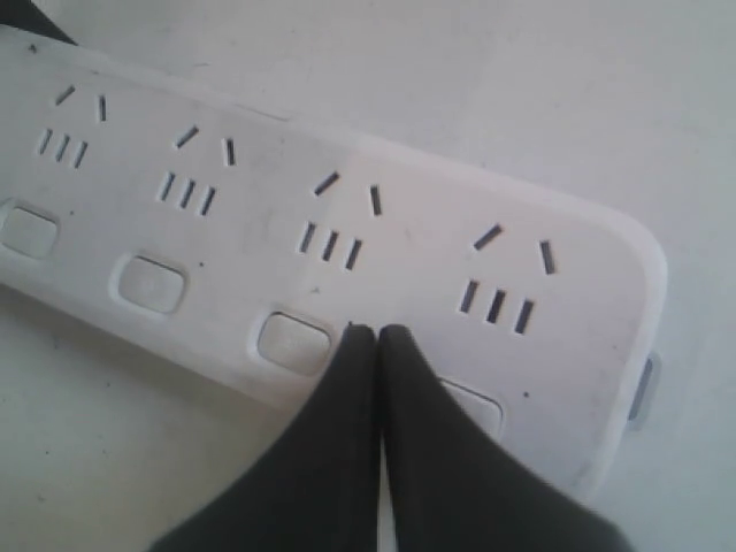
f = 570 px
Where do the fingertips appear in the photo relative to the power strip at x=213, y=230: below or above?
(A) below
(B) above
A
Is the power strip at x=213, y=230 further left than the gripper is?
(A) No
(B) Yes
B
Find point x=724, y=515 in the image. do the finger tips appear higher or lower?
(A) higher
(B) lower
A
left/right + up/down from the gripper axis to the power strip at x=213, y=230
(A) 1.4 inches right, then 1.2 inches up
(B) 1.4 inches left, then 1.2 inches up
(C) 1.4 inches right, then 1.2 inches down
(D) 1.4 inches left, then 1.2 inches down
B
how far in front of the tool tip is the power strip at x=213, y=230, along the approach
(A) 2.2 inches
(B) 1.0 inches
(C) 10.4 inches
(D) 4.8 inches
B
